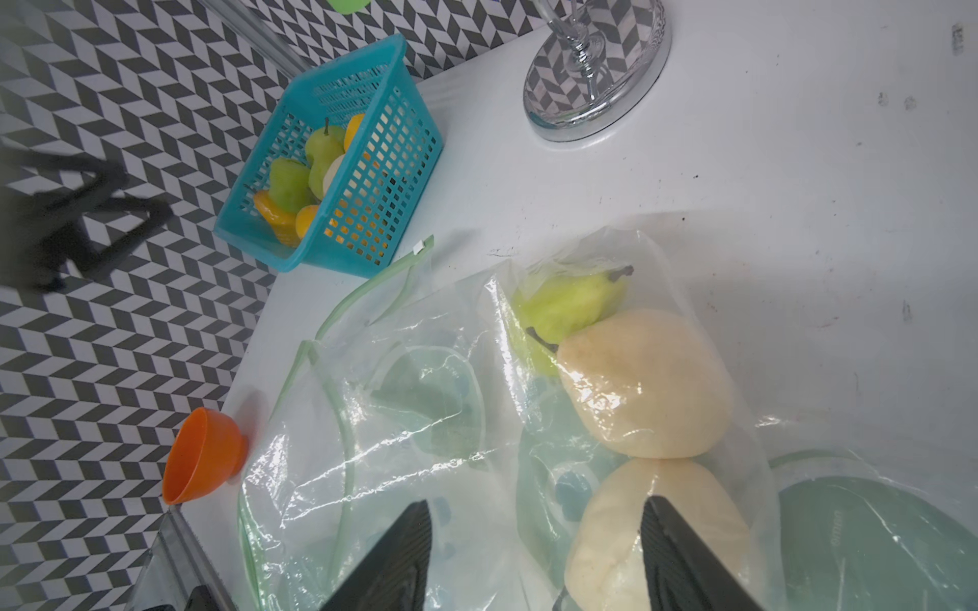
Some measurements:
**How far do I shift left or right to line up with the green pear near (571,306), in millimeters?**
Roughly 30 mm to the right for the green pear near (571,306).

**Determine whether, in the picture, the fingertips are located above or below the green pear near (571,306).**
The fingertips appear below the green pear near (571,306) in the picture.

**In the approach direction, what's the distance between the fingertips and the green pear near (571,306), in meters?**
Estimated 0.108 m.

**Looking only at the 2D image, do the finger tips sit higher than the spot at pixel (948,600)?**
Yes.

